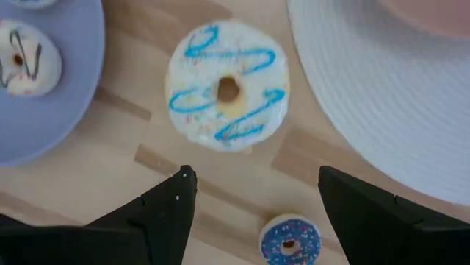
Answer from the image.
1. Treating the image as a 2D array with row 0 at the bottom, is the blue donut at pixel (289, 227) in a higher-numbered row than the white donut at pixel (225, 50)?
No.
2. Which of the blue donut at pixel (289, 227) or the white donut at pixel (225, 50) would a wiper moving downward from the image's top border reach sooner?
The white donut.
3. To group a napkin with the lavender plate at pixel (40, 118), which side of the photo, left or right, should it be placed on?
Left.
